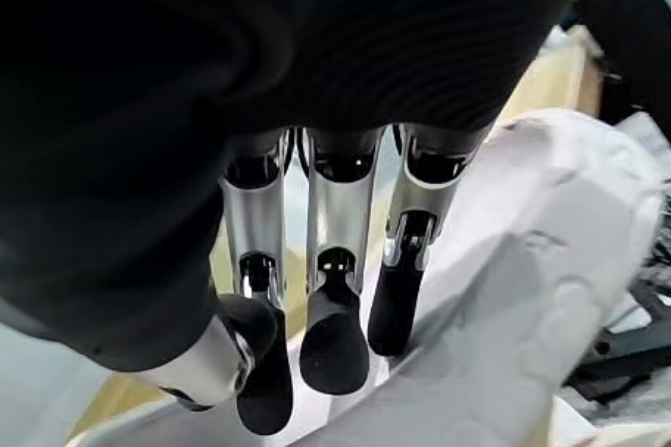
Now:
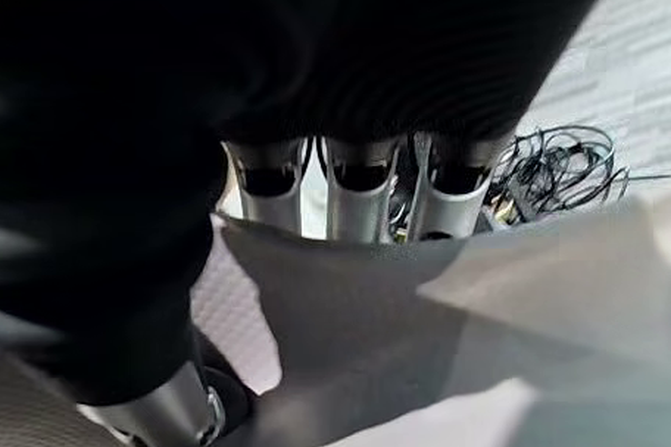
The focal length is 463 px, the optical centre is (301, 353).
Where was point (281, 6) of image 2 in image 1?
on the gripper
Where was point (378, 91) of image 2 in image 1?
on the gripper
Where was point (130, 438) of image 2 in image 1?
on the gripper
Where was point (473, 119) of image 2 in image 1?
on the gripper
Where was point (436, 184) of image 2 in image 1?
on the gripper
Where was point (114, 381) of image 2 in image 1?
on the gripper
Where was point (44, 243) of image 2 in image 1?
on the gripper
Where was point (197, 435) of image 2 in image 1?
on the gripper
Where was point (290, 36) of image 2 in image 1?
on the gripper
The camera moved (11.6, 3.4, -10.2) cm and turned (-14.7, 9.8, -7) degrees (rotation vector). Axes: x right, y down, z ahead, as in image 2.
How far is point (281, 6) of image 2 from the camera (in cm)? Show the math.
Same point in image 1: it moves with the camera, so can't triangulate
Depth by eye ≈ 4.7 cm
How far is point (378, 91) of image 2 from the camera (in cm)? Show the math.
Same point in image 1: it moves with the camera, so can't triangulate
Depth by eye ≈ 6.9 cm
